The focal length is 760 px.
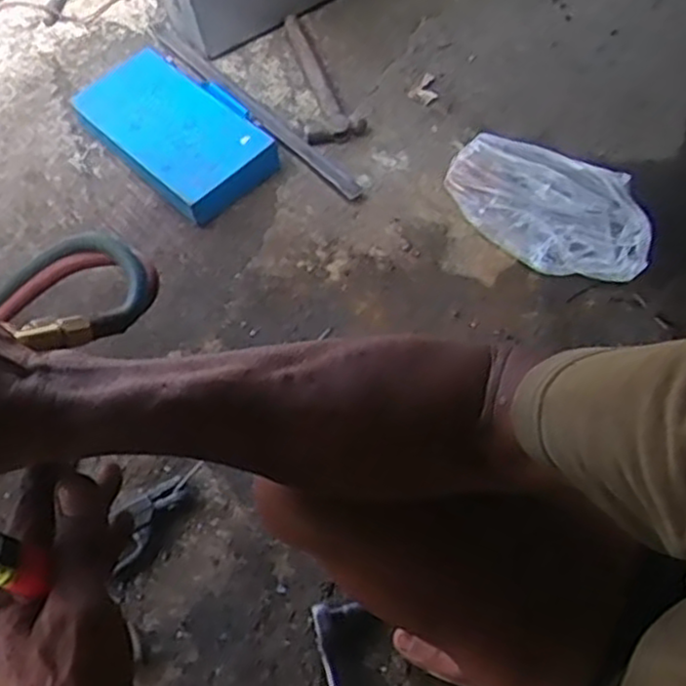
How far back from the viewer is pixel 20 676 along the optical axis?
0.31 meters

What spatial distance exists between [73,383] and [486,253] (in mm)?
662

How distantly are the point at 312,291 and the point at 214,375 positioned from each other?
563 millimetres

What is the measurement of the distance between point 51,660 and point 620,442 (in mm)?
245

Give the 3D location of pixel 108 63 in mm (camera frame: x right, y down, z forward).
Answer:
(-367, -437, 1185)

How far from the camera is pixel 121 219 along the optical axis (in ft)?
3.32

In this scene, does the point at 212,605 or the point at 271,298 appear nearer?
the point at 212,605

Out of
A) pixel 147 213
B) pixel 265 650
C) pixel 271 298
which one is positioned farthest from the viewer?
pixel 147 213

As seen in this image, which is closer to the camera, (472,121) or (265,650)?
(265,650)

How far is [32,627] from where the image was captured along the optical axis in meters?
0.31

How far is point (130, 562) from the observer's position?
0.76m

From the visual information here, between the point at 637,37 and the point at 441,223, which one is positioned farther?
the point at 637,37

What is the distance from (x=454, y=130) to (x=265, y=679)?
2.321ft

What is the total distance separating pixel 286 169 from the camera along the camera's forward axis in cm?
100.8

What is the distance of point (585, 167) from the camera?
34.77 inches

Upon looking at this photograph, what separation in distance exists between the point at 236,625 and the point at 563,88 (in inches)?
31.52

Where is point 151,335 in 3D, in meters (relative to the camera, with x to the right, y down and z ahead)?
(-0.230, -0.009, 0.912)

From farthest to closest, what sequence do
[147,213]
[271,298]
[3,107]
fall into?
[3,107], [147,213], [271,298]

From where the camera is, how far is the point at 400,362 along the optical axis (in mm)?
382

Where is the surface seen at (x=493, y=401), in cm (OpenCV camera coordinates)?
(7.4, 2.9, 37.1)

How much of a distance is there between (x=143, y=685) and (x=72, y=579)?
0.46m

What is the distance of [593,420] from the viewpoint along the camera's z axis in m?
0.31

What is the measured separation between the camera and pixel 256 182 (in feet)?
3.26
